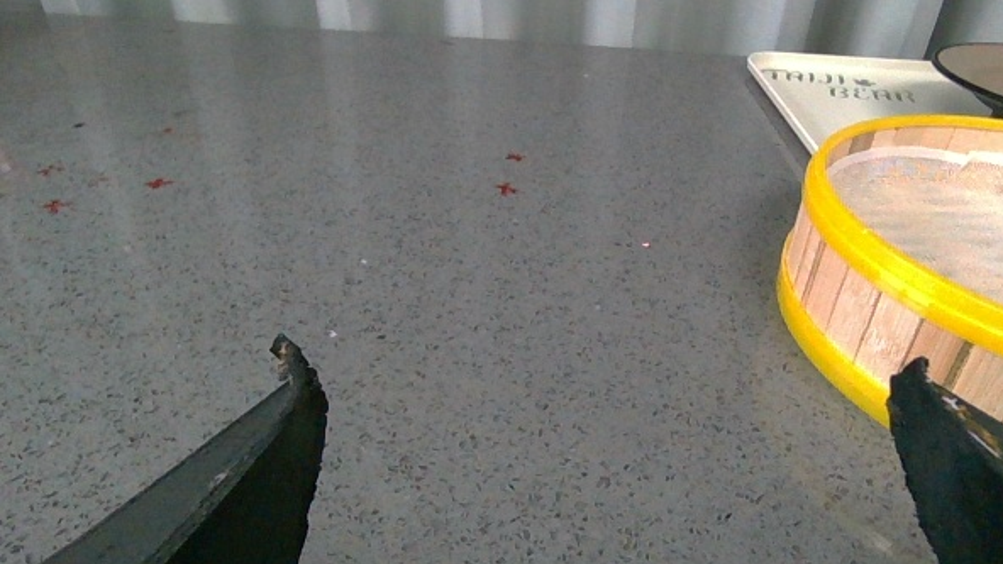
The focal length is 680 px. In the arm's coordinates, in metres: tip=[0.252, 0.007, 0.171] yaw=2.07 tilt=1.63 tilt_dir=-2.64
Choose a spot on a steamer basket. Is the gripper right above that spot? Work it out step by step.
Steamer basket: pixel (864, 305)
Going straight down, the gripper lands: below the image
Offset right in the image ≈ 0.118 m
Offset up in the image ≈ 0.141 m
Image right, in the arm's axes = (cos(yaw), sin(yaw)) = (cos(2.07), sin(2.07)) = (-0.479, 0.878)
Image up, in the arm's axes = (-sin(yaw), cos(yaw)) = (-0.878, -0.479)
Move = offset right · image right + offset up · image up = 0.118 · (-0.479, 0.878) + 0.141 · (-0.878, -0.479) = (-0.180, 0.036) m
New position = tip + move = (0.252, 0.007) + (-0.180, 0.036) = (0.072, 0.043) m
Distance to move = √((-0.180)² + 0.036²) = 0.184 m
Lined up (within 0.02 m)? 0.184 ≥ 0.02, so no
